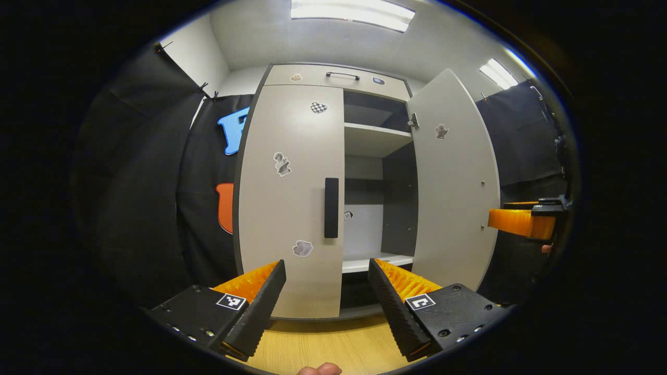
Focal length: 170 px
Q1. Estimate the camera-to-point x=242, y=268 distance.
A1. 302 millimetres

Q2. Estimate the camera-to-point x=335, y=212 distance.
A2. 329 millimetres

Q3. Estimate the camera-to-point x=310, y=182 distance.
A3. 358 millimetres

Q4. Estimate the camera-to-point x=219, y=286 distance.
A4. 73 millimetres

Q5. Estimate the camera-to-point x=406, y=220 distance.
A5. 518 millimetres

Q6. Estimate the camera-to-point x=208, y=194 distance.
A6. 673 millimetres

